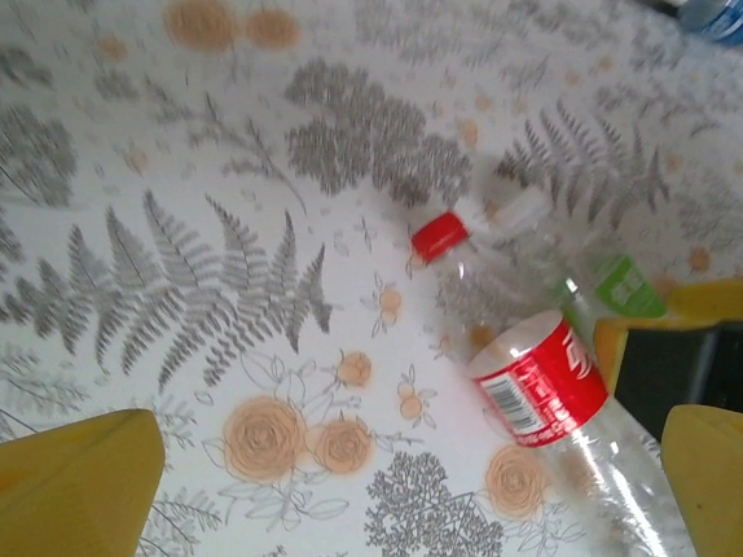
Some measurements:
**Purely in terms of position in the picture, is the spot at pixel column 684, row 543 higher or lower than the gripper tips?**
The spot at pixel column 684, row 543 is lower in the picture.

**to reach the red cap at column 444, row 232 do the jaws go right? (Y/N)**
Y

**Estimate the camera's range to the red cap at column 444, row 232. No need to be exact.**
About 27 centimetres from the camera.

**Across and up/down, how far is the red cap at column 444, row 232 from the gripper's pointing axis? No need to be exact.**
Move 2 centimetres right and 4 centimetres down.

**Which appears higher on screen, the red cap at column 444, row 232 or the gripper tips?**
In the image, the red cap at column 444, row 232 appears higher than the gripper tips.

